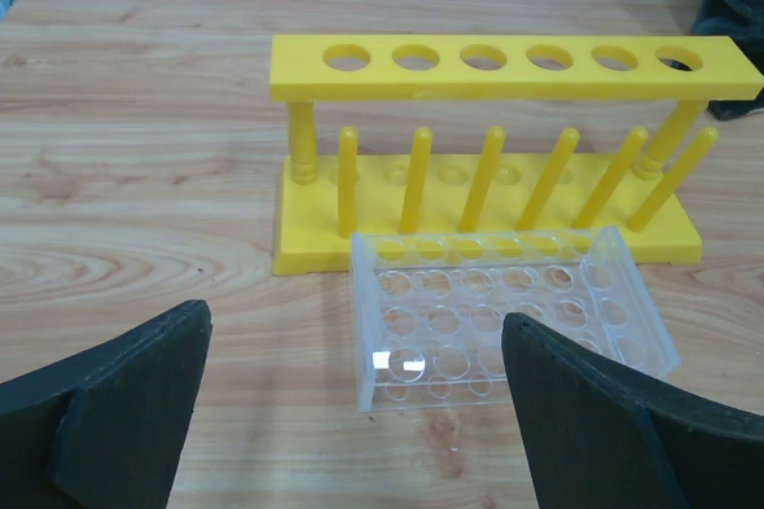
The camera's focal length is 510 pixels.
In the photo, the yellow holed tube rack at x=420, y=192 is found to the right of the gripper.
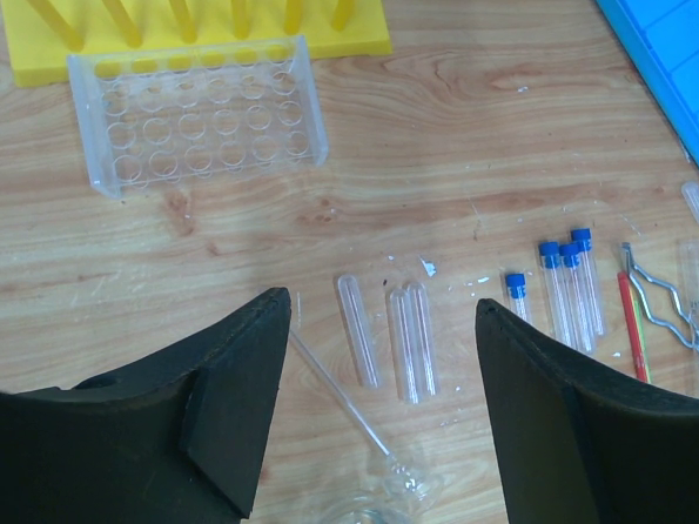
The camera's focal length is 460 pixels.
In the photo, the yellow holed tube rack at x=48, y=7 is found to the left of the gripper.
